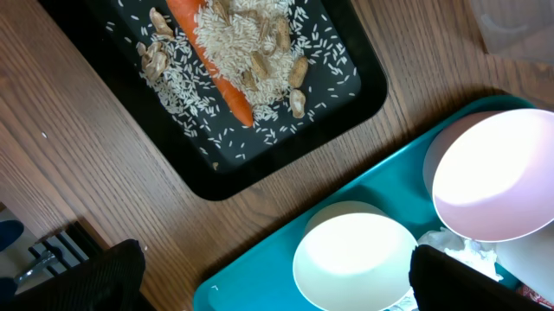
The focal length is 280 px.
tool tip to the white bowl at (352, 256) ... 241 mm
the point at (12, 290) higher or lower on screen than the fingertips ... lower
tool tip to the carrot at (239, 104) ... 172 mm
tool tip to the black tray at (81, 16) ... 261 mm
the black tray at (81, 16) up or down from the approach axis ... up
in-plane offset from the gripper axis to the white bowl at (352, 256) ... right: 83 mm and down: 162 mm
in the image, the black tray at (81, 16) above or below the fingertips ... above
